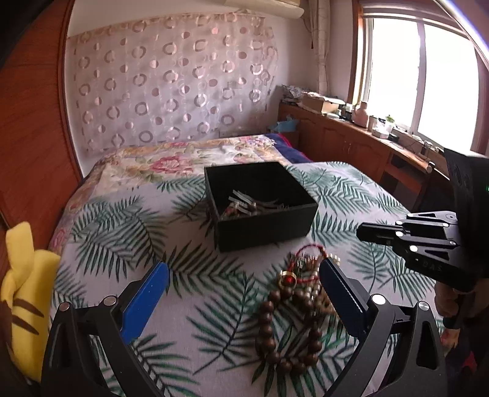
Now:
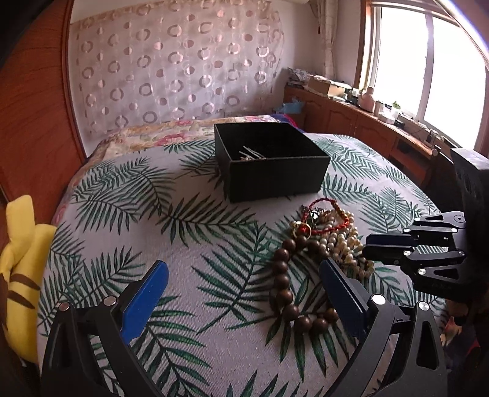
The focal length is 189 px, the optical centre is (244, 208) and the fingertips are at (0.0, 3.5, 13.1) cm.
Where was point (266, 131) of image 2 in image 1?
[256, 172]
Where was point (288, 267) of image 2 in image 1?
[274, 316]
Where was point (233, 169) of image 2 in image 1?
[221, 225]
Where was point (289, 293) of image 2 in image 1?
[272, 342]
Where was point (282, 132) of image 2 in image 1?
[271, 172]
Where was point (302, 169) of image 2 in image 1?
[290, 219]
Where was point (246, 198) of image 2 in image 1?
[235, 248]
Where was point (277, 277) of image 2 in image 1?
[262, 328]
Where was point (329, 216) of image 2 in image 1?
[315, 262]
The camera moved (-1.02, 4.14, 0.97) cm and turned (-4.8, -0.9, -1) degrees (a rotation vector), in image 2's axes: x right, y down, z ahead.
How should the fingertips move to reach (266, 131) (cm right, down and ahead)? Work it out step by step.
Same point in image 1: (256, 172)
Lens distortion: too large to triangulate
Depth by eye ≈ 29.3 cm
Right of the camera ≈ 3.8 cm
Down from the camera ≈ -12.8 cm
Offset = (right, down, depth) - fingertips = (3.8, -12.8, 29.3) - (0.0, 3.5, 13.1) = (3.8, -16.3, 16.2) cm
Would the fingertips close on that exact spot? no
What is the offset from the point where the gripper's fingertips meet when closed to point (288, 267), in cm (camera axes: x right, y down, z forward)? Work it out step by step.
Same point in image 1: (274, 316)
Lens distortion: too large to triangulate
Depth by eye ≈ 16.5 cm
Right of the camera ≈ 4.1 cm
Down from the camera ≈ 5.5 cm
Offset = (right, down, depth) - fingertips = (4.1, 5.5, 16.5) - (0.0, 3.5, 13.1) = (4.1, 2.0, 3.4) cm
Would the fingertips close on that exact spot? no
